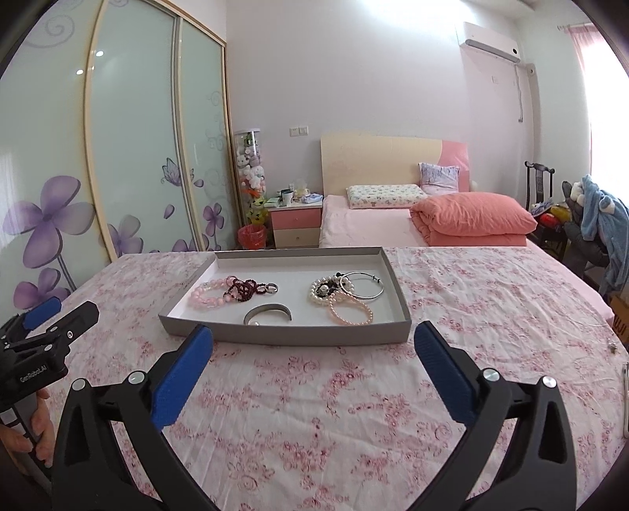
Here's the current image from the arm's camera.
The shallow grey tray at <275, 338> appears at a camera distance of 27 cm.
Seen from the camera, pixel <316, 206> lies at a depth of 202 cm.
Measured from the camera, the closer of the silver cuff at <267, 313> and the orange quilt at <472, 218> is the silver cuff.
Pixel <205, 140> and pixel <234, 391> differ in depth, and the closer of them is pixel <234, 391>.
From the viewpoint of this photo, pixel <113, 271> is 49 cm away.
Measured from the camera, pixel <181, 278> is 44 cm away.
